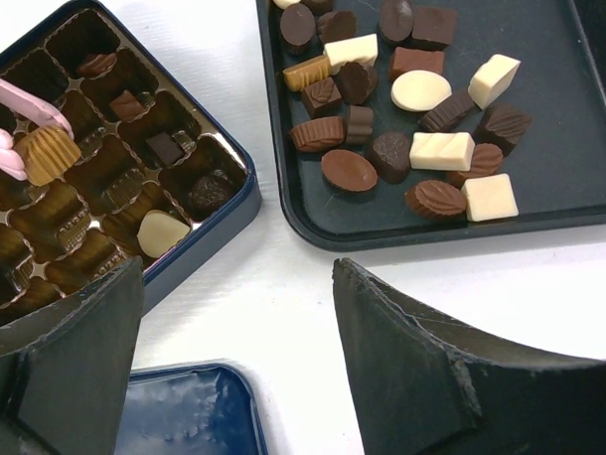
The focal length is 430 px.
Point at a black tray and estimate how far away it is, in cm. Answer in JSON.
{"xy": [584, 167], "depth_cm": 27.8}
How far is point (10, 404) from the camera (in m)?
0.06
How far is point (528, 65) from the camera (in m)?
0.30
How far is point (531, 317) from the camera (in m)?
0.26
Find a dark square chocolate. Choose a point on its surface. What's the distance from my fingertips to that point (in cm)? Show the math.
Where the fingertips would meet: at (236, 266), depth ≈ 15.0 cm
Dark square chocolate: at (434, 25), depth ≈ 29.6 cm
Forward = object depth - fingertip depth = 29.6 - 15.0 = 14.6 cm
Right of the fingertips ≈ 13.6 cm
Down from the fingertips ≈ -15.1 cm
Distance = √(forward² + right² + down²) = √(14.6² + 13.6² + (-15.1)²) = 25.0 cm
